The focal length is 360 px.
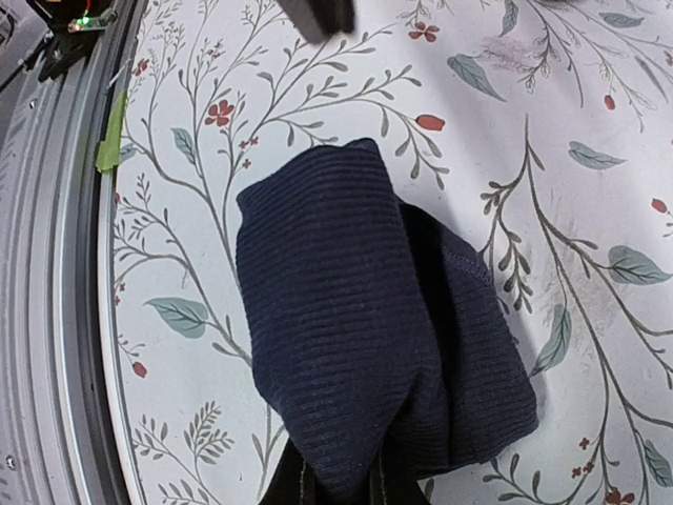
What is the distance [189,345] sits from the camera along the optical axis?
0.128 m

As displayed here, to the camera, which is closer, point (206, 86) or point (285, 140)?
point (285, 140)

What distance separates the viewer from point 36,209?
0.176 metres

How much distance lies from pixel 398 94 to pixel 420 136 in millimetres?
23

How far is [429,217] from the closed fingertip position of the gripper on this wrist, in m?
0.069

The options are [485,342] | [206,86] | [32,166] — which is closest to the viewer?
[485,342]

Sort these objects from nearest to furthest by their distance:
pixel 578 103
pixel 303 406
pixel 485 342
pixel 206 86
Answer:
1. pixel 303 406
2. pixel 485 342
3. pixel 578 103
4. pixel 206 86

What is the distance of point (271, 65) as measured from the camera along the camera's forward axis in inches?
6.15

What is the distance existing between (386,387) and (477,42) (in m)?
0.149

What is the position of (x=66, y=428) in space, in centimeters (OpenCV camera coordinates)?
(-13.8, 9.1, 13.0)

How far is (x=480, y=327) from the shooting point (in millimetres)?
89

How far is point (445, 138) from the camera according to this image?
0.417 feet

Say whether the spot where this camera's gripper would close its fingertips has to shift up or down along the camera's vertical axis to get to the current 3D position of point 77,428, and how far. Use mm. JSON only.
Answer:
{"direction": "down", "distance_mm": 38}

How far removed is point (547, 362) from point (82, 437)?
0.685 feet

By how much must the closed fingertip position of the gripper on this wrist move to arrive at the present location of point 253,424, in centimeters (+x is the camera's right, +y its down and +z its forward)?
(-3.1, 1.0, 2.1)

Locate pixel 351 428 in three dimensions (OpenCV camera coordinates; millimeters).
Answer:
(3, 35, 65)

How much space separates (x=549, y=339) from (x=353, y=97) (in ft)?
0.390

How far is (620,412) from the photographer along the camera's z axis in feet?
0.287

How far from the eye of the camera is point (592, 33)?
0.125 meters

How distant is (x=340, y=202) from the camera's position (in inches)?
3.06

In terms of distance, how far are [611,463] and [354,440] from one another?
99 mm

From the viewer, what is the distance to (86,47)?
21.3cm

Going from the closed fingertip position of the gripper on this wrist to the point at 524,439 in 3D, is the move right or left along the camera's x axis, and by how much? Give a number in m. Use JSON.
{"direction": "right", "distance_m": 0.059}

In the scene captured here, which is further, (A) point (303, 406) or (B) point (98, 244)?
(B) point (98, 244)

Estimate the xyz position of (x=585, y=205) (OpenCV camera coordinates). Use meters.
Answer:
(0.090, -0.016, 0.109)

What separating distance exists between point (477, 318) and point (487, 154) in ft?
0.213

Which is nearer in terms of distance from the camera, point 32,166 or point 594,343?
point 594,343
